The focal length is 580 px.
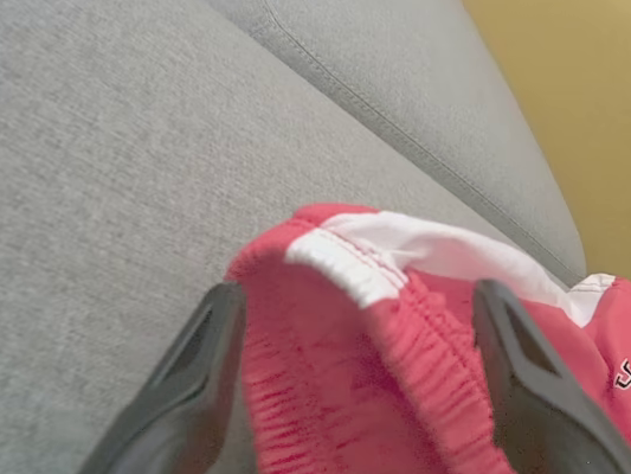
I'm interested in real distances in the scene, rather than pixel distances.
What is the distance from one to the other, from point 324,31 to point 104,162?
383mm

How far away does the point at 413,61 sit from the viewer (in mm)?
584

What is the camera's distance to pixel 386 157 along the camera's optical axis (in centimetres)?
32.1

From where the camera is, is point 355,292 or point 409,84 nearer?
point 355,292

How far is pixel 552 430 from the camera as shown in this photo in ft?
0.24

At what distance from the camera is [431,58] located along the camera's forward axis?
626mm

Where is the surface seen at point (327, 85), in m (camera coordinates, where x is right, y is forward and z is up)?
(0.011, 0.493, 0.127)

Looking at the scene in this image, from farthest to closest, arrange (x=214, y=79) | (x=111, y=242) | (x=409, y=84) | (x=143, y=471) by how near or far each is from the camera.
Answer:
(x=409, y=84)
(x=214, y=79)
(x=111, y=242)
(x=143, y=471)

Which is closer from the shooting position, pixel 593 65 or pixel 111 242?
pixel 111 242

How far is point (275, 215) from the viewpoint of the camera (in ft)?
0.65

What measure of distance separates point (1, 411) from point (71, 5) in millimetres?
143

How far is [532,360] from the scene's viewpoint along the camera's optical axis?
86 millimetres

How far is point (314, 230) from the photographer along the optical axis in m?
0.12

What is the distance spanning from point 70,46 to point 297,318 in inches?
4.61

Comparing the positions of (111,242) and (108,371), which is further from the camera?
(111,242)

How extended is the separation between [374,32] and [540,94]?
1.992 ft

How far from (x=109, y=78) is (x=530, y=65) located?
3.565 feet

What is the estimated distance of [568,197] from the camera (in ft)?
2.83

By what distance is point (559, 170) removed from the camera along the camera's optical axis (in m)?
0.91

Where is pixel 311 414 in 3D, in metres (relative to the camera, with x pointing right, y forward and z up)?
(-0.001, 0.122, -0.038)

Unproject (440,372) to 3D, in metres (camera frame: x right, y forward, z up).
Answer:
(0.024, 0.108, -0.026)

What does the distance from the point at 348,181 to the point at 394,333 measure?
0.15 m

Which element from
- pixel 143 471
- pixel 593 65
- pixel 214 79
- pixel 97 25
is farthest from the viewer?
pixel 593 65
